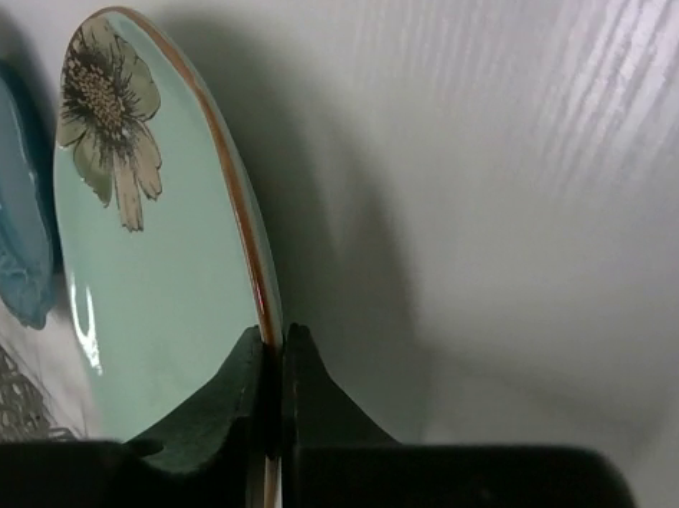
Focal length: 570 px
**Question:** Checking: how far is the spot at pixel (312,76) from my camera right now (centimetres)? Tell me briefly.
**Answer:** Roughly 15.7 centimetres.

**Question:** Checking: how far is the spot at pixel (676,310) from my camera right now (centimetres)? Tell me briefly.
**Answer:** Roughly 10.7 centimetres.

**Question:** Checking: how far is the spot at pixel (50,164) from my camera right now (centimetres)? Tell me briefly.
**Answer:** Roughly 31.2 centimetres.

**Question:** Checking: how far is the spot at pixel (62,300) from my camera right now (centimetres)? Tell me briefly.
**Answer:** Roughly 37.3 centimetres.

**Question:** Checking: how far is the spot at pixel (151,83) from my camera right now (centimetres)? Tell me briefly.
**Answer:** Roughly 18.5 centimetres.

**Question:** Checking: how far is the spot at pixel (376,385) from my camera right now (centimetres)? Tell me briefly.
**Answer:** Roughly 16.8 centimetres.

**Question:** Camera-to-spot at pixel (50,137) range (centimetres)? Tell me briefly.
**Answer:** 31.0 centimetres.

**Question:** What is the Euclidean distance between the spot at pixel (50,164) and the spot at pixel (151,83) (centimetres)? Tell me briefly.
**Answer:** Around 16.3 centimetres, point to point.

